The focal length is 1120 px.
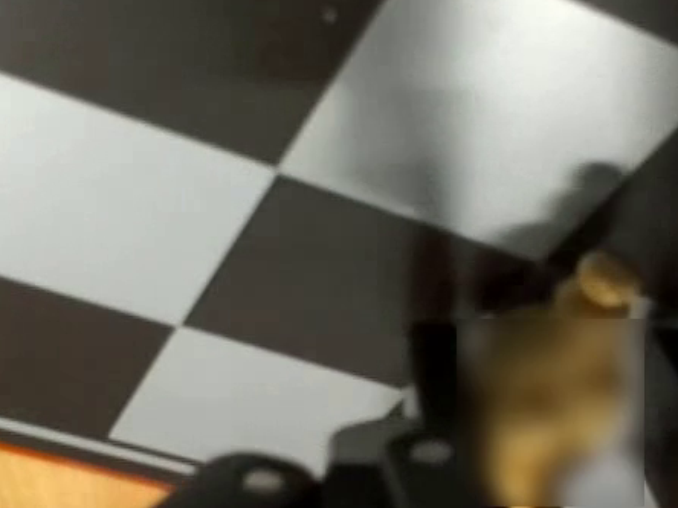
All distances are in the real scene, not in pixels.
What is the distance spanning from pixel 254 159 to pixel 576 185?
0.133 feet

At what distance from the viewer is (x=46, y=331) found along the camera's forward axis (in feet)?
0.568

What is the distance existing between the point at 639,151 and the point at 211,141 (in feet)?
0.172

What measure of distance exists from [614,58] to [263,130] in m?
0.042

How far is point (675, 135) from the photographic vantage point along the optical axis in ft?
0.438

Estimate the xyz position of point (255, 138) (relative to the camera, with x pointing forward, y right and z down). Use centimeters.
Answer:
(13.8, -1.0, -1.4)

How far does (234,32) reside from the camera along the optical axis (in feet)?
0.410

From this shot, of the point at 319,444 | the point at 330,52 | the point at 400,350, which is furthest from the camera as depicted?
the point at 319,444

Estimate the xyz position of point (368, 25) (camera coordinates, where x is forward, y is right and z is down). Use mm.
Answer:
(123, 3, -25)

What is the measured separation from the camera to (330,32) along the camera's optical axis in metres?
0.124

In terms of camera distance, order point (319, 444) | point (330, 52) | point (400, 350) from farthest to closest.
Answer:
point (319, 444) > point (400, 350) > point (330, 52)

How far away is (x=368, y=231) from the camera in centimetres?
15.1

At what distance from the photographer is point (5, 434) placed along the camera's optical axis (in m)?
0.201

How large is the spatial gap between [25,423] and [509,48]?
11.6cm

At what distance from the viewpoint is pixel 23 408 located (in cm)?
19.2

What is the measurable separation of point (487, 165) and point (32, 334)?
0.078 metres

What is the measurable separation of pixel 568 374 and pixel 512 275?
0.67 inches

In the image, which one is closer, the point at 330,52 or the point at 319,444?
the point at 330,52

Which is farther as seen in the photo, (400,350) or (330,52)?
(400,350)

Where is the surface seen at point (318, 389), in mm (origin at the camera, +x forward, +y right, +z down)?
(183, -3, 22)

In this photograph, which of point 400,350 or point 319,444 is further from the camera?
point 319,444

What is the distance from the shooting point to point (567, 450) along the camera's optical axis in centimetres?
14.7

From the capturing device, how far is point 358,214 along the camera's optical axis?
0.485ft
